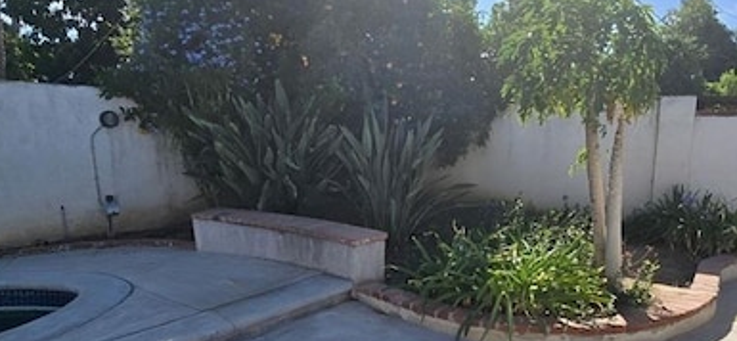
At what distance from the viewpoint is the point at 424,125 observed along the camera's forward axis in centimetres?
638

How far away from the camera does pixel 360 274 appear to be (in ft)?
16.1

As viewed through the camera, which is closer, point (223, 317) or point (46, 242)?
point (223, 317)

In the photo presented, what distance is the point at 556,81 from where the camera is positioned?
13.5ft

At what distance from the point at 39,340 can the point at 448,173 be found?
6.15 m

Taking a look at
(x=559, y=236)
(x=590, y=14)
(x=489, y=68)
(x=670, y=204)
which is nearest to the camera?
(x=590, y=14)

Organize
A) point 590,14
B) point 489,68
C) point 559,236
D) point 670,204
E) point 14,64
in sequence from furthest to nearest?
1. point 14,64
2. point 489,68
3. point 670,204
4. point 559,236
5. point 590,14

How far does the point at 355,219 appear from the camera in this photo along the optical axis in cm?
654

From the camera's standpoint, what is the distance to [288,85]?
714 cm

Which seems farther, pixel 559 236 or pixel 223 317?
pixel 559 236

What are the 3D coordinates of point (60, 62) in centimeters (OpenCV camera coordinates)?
(-761, -265, 1345)

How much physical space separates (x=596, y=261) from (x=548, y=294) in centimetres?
87

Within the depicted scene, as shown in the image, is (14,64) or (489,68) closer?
(489,68)

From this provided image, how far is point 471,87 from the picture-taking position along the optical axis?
7.48 metres

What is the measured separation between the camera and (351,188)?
6.53 metres

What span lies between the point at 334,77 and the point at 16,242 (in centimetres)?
448

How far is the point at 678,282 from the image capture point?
199 inches

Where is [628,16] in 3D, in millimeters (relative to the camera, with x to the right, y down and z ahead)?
(2035, -1196, 3934)

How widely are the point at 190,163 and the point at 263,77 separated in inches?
65.8

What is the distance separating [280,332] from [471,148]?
16.4ft

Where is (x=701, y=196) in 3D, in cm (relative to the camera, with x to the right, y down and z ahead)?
(444, 34, 650)

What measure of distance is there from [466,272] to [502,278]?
1.24ft

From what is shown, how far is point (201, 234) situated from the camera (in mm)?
6327
